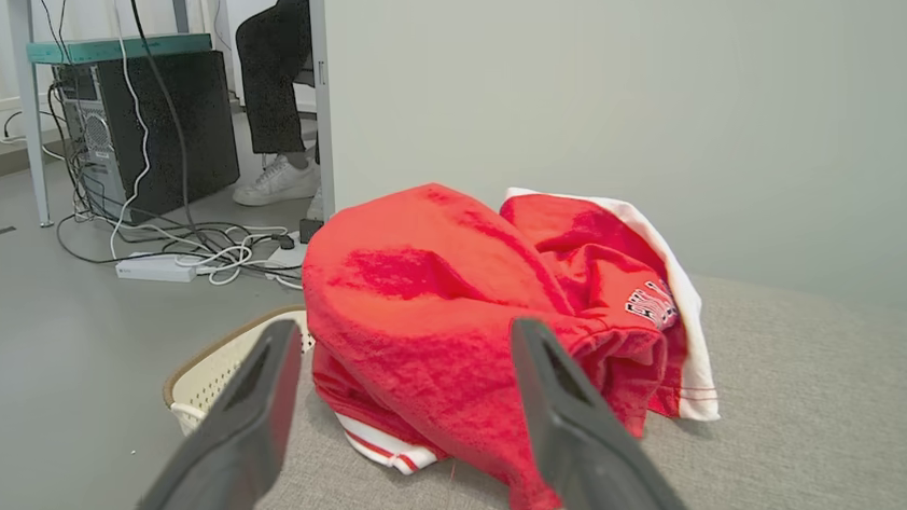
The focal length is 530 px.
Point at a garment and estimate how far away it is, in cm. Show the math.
Location: (430, 269)
Edges: (314, 380), (700, 314)
Apparent size = sqrt((700 - 314)**2 + (380 - 314)**2) = 392 px
Actual size ~ 22.3 cm
Distance from the camera = focal length * actual size / apparent size = 530 * 22.3 / 392 = 30.2 cm
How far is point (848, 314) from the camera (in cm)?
42.7
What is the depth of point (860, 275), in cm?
68.3
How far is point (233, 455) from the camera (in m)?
0.074
